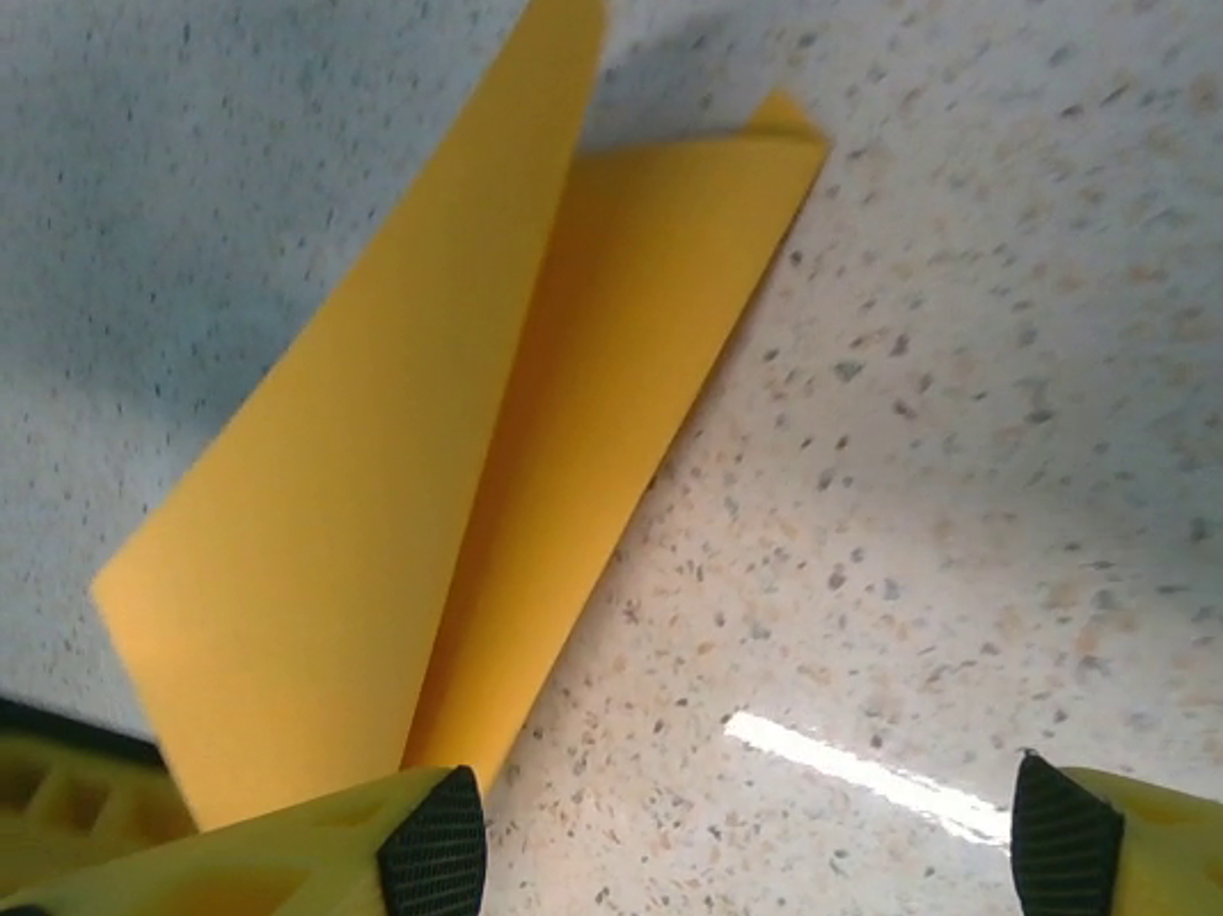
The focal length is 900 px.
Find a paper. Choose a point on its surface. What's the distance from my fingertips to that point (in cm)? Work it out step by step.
Where the fingertips would meet: at (749, 814), depth ≈ 9.3 cm
Paper: at (358, 575), depth ≈ 11.9 cm
Forward = object depth − fingertip depth = 11.9 − 9.3 = 2.6 cm
Right of the fingertips ≈ -5.2 cm
Down from the fingertips ≈ -2.2 cm
Distance = √(forward² + right² + down²) = √(2.6² + (-5.2)² + (-2.2)²) = 6.2 cm
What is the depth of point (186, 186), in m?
0.261
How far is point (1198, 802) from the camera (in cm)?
7.9
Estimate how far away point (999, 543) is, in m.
0.135
